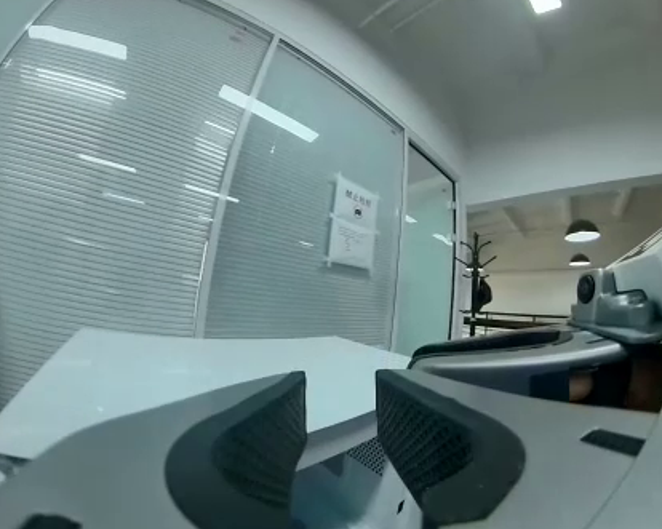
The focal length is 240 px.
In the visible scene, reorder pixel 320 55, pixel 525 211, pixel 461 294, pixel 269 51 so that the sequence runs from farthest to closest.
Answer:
1. pixel 525 211
2. pixel 461 294
3. pixel 320 55
4. pixel 269 51

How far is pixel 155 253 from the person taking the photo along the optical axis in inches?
27.58

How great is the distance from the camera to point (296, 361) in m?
0.297

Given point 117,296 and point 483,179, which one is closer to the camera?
point 117,296

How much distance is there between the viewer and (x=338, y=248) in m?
1.160

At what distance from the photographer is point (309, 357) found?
0.328 meters

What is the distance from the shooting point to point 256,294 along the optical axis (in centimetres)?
92.0

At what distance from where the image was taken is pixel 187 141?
75.2cm

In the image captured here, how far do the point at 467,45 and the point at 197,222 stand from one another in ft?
8.728

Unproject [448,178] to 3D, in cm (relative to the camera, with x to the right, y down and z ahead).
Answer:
(110.3, -81.1, 204.7)

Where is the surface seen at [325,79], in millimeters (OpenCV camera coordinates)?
(-39, -1039, 1146)

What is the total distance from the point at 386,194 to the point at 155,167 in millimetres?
1184

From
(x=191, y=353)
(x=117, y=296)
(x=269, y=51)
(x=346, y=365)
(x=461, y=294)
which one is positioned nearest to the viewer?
(x=191, y=353)

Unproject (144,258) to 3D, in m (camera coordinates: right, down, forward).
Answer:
(-0.603, -0.016, 0.678)

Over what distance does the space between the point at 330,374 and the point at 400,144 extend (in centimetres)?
166.7

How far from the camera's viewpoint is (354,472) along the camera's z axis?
0.246 meters

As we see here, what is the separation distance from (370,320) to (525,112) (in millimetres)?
2519

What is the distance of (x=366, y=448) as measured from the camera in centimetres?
24.1

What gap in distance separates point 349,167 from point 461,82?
202.1 cm

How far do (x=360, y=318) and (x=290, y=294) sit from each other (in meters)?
0.437

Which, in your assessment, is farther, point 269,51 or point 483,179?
point 483,179

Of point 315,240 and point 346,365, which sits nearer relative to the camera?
point 346,365

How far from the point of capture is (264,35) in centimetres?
91.3
